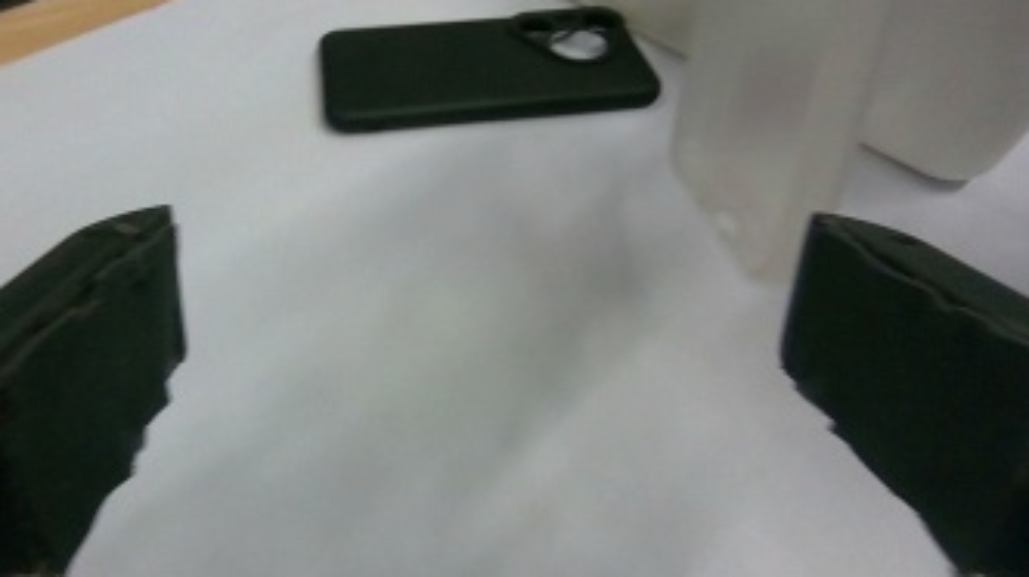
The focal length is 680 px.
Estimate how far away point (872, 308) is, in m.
0.08
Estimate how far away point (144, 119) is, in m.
0.32
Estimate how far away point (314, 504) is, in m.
0.20
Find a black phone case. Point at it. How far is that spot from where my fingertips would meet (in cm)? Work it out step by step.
Where the fingertips would meet: at (478, 262), depth ≈ 11.4 cm
Black phone case: at (463, 69), depth ≈ 33.1 cm
Ahead = object depth - fingertip depth = 33.1 - 11.4 = 21.7 cm
Right of the fingertips ≈ 1.1 cm
Down from the fingertips ≈ -8.0 cm
Straight-line distance = √(ahead² + right² + down²) = √(21.7² + 1.1² + (-8.0)²) = 23.2 cm
